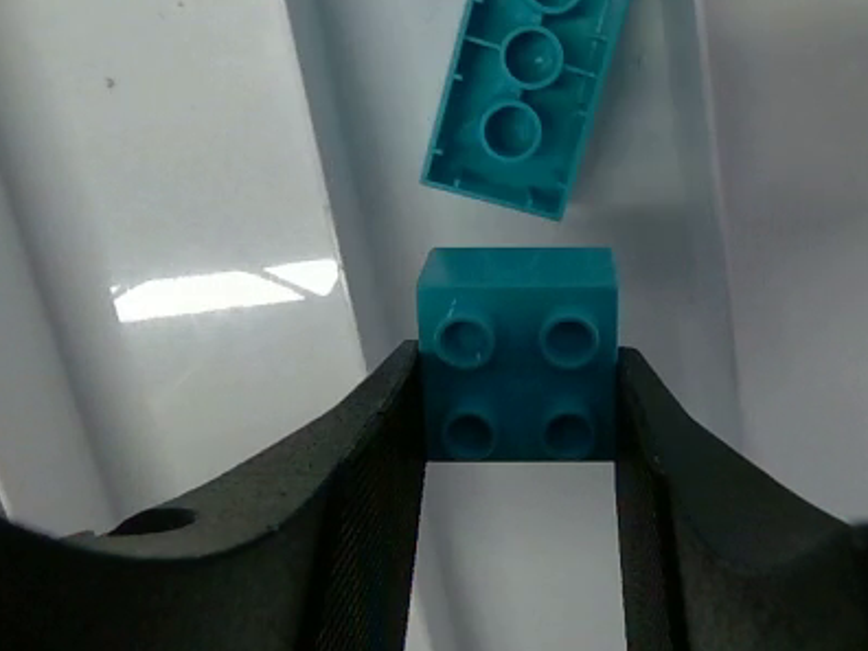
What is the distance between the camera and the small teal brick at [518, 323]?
Roughly 135 millimetres.

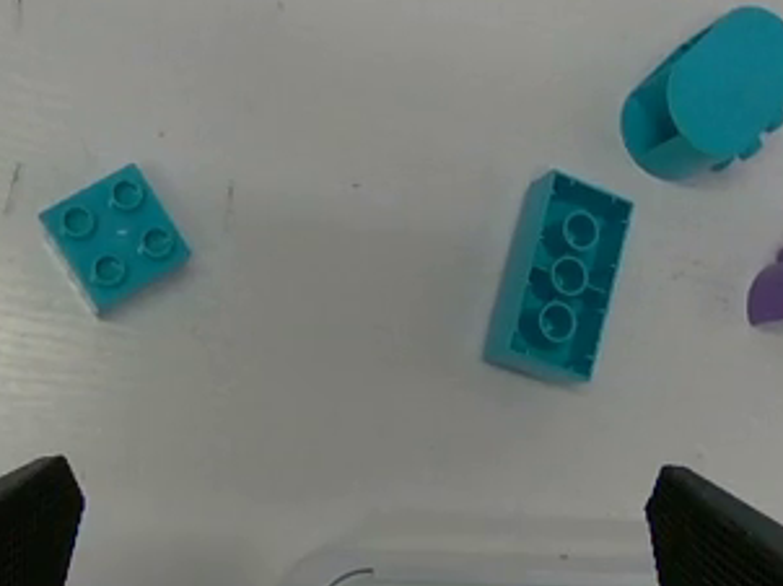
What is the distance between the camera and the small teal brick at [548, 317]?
Roughly 331 millimetres.

